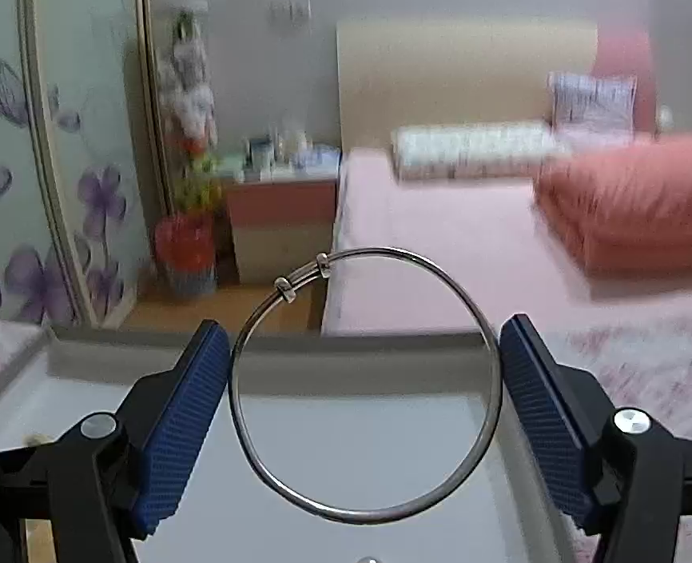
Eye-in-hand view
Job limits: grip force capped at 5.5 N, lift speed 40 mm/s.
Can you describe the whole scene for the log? Two dark gripper fingers with blue ribbed pads hold a thin silver-coloured ring over a pale surface with a grey raised edge. Behind it is a bedroom with a pink-covered bed, a folded coral quilt and a cluttered bedside cabinet. Sliding doors with purple flower decals are on the left.
Range to the surface at column 212, row 214? Use a full sentence. Looking through the camera, the surface at column 212, row 214 is about 2.03 m away.
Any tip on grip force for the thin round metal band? Keep the squeeze light and even on both sides so the band doesn't bend or spring out.
Looking from the camera, how much further away is the surface at column 20, row 196 than the tray at column 551, row 550? Use a full sentence. With the tray at column 551, row 550 set to zero depth, the surface at column 20, row 196 sits at 1.05 m.
What's the straight distance from the tray at column 551, row 550 over to the surface at column 452, row 537? Use a full sentence. The real-world distance between the tray at column 551, row 550 and the surface at column 452, row 537 is approximately 0.05 m.
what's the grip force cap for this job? Grip force is capped at 5.5 N.
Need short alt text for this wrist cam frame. Gripper holding a metal ring in a bedroom
